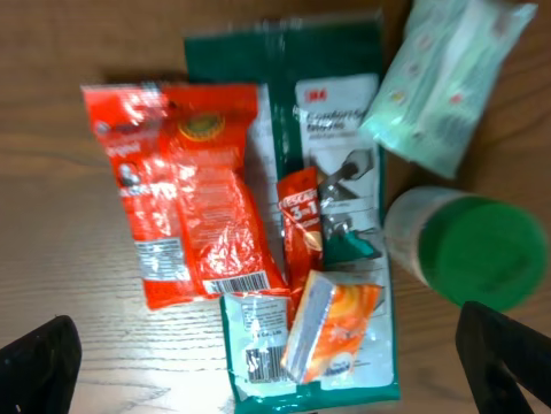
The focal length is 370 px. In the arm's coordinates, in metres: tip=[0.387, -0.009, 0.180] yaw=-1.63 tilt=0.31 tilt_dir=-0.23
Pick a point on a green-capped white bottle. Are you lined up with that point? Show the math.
Green-capped white bottle: pixel (475, 247)
Spot straight below the gripper: (247, 231)
Gap right in the image ≈ 0.129 m
Gap up in the image ≈ -0.003 m
Image right, in the arm's axes = (cos(yaw), sin(yaw)) = (cos(-1.63), sin(-1.63)) = (-0.059, -0.998)
Image up, in the arm's axes = (-sin(yaw), cos(yaw)) = (0.998, -0.059)
Move = gap right · image right + gap up · image up = 0.129 · (-0.059, -0.998) + (-0.003) · (0.998, -0.059) = (-0.011, -0.129) m
New position = tip + move = (0.387, -0.009) + (-0.011, -0.129) = (0.376, -0.138) m
Length of the move = √((-0.011)² + (-0.129)²) = 0.129 m
Lined up (within 0.02 m)? 0.129 ≥ 0.02, so no
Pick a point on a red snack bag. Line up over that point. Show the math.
Red snack bag: pixel (188, 190)
Spot straight below the gripper: (247, 231)
Gap right in the image ≈ -0.038 m
Gap up in the image ≈ 0.026 m
Image right, in the arm's axes = (cos(yaw), sin(yaw)) = (cos(-1.63), sin(-1.63)) = (-0.059, -0.998)
Image up, in the arm's axes = (-sin(yaw), cos(yaw)) = (0.998, -0.059)
Move = gap right · image right + gap up · image up = -0.038 · (-0.059, -0.998) + 0.026 · (0.998, -0.059) = (0.028, 0.036) m
New position = tip + move = (0.387, -0.009) + (0.028, 0.036) = (0.415, 0.027) m
Length of the move = √(0.028² + 0.036²) = 0.046 m
Lined up to begin with (within 0.02 m)? 0.046 ≥ 0.02, so no
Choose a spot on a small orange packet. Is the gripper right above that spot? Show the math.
Small orange packet: pixel (332, 328)
Spot straight below the gripper: (247, 231)
Gap right in the image ≈ 0.056 m
Gap up in the image ≈ -0.064 m
Image right, in the arm's axes = (cos(yaw), sin(yaw)) = (cos(-1.63), sin(-1.63)) = (-0.059, -0.998)
Image up, in the arm's axes = (-sin(yaw), cos(yaw)) = (0.998, -0.059)
Move = gap right · image right + gap up · image up = 0.056 · (-0.059, -0.998) + (-0.064) · (0.998, -0.059) = (-0.067, -0.052) m
New position = tip + move = (0.387, -0.009) + (-0.067, -0.052) = (0.320, -0.061) m
Length of the move = √((-0.067)² + (-0.052)²) = 0.085 m
Lined up (within 0.02 m)? 0.085 ≥ 0.02, so no
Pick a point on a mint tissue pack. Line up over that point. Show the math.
Mint tissue pack: pixel (447, 81)
Spot straight below the gripper: (247, 231)
Gap right in the image ≈ 0.134 m
Gap up in the image ≈ 0.100 m
Image right, in the arm's axes = (cos(yaw), sin(yaw)) = (cos(-1.63), sin(-1.63)) = (-0.059, -0.998)
Image up, in the arm's axes = (-sin(yaw), cos(yaw)) = (0.998, -0.059)
Move = gap right · image right + gap up · image up = 0.134 · (-0.059, -0.998) + 0.100 · (0.998, -0.059) = (0.092, -0.140) m
New position = tip + move = (0.387, -0.009) + (0.092, -0.140) = (0.479, -0.149) m
Length of the move = √(0.092² + (-0.140)²) = 0.168 m
Lined up to begin with (within 0.02 m)? 0.168 ≥ 0.02, so no
